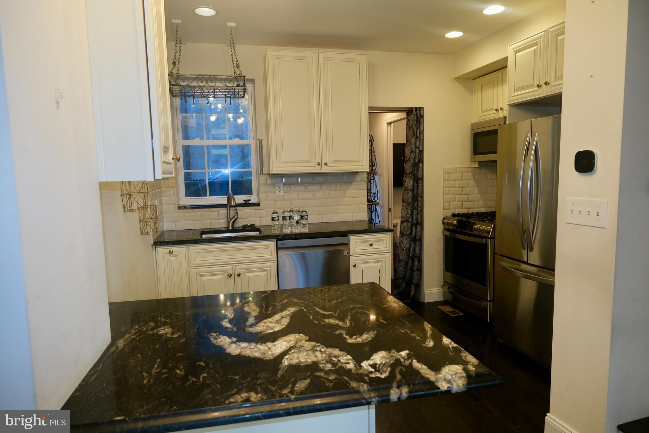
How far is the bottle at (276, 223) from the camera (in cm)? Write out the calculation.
Opposite edges: (274, 209), (276, 233)
Physical size ≈ 19.8 cm
Size in the image = √((276 - 274)² + (233 - 209)²) = 24 px
Focal length ≈ 410 px
Depth = focal length × physical size / size in the image = 410 × 19.8 / 24 = 338.2 cm
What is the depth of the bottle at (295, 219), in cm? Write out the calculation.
Opposite edges: (294, 208), (296, 232)
Physical size ≈ 20.2 cm
Size in the image = √((296 - 294)² + (232 - 208)²) = 24 px
Depth = focal length × physical size / size in the image = 410 × 20.2 / 24 = 345.1 cm
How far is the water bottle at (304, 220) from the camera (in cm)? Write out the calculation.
Opposite edges: (304, 208), (304, 232)
Physical size ≈ 19.6 cm
Size in the image = 232 - 208 = 24 px
Depth = focal length × physical size / size in the image = 410 × 19.6 / 24 = 334.8 cm
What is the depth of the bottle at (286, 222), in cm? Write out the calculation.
Opposite edges: (285, 208), (287, 233)
Physical size ≈ 20.2 cm
Size in the image = √((287 - 285)² + (233 - 208)²) = 25 px
Depth = focal length × physical size / size in the image = 410 × 20.2 / 25 = 331.3 cm
